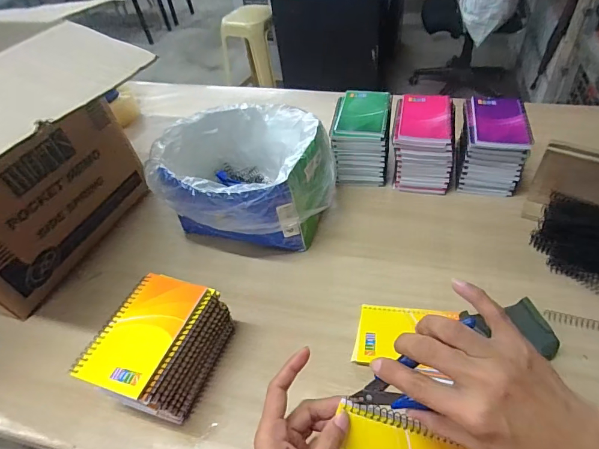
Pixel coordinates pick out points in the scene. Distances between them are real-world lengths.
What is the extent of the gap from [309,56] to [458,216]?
7.539ft

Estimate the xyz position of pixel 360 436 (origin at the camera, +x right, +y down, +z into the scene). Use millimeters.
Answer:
(53, 184, 326)

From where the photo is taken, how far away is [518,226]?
59.2cm

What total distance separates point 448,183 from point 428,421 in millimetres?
453

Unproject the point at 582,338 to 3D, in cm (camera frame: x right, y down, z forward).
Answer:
(34.8, 14.0, 44.1)

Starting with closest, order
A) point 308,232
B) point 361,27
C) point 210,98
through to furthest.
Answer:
point 308,232
point 210,98
point 361,27

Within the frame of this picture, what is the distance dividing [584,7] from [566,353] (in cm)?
193.5

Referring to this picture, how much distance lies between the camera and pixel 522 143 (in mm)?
560

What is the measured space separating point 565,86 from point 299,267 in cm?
194.5

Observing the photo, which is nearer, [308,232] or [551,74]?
[308,232]

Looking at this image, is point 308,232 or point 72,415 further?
point 308,232

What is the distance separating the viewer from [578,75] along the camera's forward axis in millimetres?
1679

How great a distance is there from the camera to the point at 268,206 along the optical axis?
51.8 centimetres

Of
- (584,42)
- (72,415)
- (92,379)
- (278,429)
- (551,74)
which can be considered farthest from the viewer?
(551,74)

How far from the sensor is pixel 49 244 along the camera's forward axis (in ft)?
1.93

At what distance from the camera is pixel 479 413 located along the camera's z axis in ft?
0.75

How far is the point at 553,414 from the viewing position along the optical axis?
0.755 ft

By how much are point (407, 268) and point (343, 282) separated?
97mm

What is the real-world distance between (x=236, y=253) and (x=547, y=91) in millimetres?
2226

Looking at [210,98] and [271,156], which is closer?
[271,156]

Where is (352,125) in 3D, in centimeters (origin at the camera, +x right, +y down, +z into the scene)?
(9.1, -16.6, 63.5)

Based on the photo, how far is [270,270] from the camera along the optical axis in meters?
0.59

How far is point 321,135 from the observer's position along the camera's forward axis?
1.922ft
